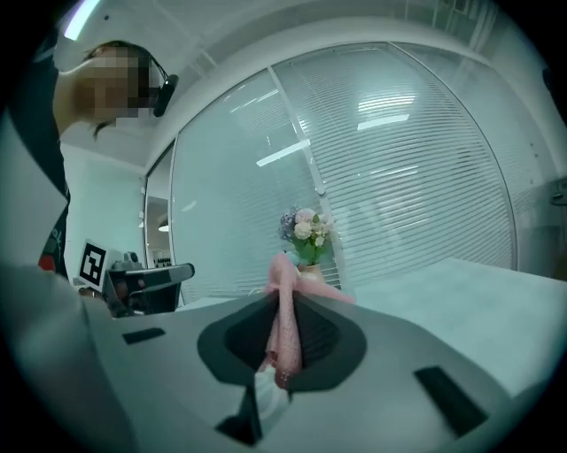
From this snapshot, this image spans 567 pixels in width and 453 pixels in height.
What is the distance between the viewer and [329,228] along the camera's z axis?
1.127 feet

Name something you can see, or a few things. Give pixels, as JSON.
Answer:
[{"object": "pink cloth", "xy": [284, 327]}]

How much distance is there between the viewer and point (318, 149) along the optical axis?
521 millimetres

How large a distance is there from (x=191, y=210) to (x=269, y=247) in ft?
2.050

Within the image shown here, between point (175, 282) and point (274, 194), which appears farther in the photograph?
point (274, 194)

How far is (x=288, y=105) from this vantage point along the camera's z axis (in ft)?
1.906

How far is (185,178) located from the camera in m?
0.851

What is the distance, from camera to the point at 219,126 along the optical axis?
2.542 feet

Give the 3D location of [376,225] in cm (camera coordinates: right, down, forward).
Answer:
(32.8, -0.2, 42.8)

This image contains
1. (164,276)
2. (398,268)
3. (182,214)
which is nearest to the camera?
(164,276)

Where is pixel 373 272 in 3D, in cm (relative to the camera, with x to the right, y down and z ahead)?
(32.0, 16.8, 41.9)

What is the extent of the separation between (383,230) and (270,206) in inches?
18.12

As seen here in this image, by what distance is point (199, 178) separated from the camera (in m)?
0.780

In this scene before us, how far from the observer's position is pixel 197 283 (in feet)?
2.382

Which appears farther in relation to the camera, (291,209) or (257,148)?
(257,148)

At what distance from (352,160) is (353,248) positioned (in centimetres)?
34.4

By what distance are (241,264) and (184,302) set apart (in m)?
0.683

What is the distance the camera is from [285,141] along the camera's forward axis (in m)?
0.580
